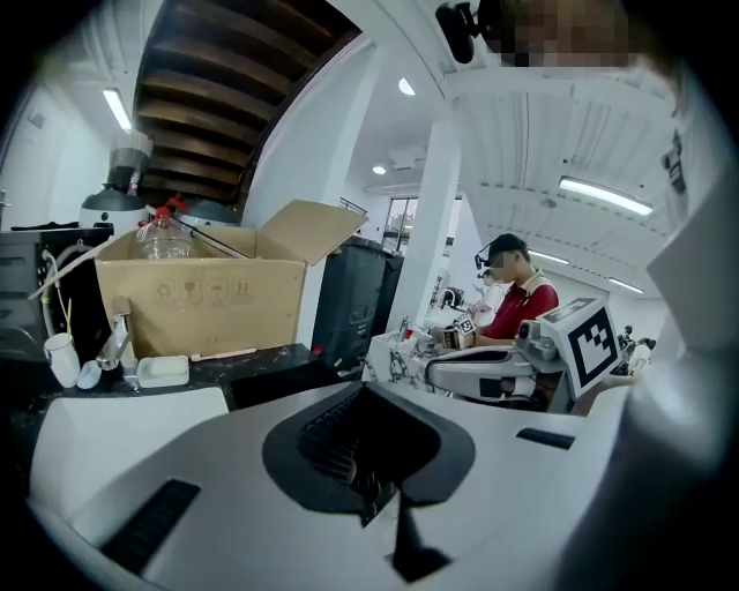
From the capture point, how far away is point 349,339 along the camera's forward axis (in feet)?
3.860

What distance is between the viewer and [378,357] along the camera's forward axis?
2.968ft

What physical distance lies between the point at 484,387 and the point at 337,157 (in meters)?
0.941

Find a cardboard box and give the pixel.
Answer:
[196,303]

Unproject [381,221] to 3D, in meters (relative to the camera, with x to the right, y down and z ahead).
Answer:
(0.510, -2.677, 5.954)

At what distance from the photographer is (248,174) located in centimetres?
148.3

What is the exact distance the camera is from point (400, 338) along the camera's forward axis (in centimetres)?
104.5

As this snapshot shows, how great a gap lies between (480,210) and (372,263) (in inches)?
124.22

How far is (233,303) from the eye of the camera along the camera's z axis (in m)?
0.368

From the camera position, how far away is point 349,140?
26.89 inches

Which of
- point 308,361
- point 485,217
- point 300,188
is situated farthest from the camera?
point 485,217

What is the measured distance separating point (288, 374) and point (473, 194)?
11.406 feet

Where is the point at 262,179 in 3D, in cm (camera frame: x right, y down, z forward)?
(-101.7, -113.2, 136.2)

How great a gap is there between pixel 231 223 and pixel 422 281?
1.491 m

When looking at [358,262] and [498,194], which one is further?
[498,194]

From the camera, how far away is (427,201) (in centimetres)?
125.7

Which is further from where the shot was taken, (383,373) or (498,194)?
(498,194)

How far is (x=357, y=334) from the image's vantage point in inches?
48.24
